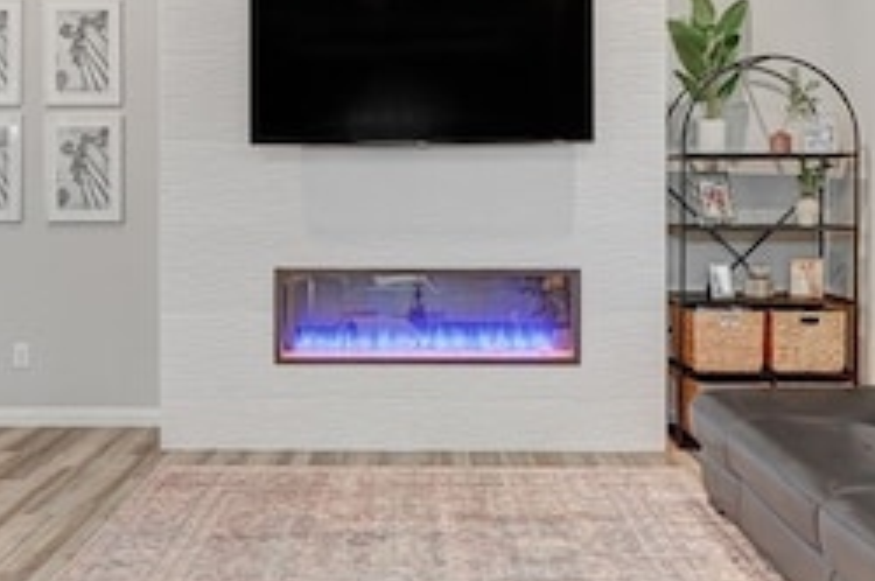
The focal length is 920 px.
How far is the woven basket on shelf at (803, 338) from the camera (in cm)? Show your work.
Opposite edges: (766, 342), (850, 342)
Actual span ~ 37.8 cm
Span in pixels = 850 - 766 = 84 px
Distance = focal length * actual span / span in pixels = 920 * 37.8 / 84 = 414.0 cm
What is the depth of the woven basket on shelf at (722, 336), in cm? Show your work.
Opposite edges: (678, 340), (766, 340)
Actual span ~ 39.8 cm
Span in pixels = 766 - 678 = 88 px
Distance = focal length * actual span / span in pixels = 920 * 39.8 / 88 = 416.1 cm
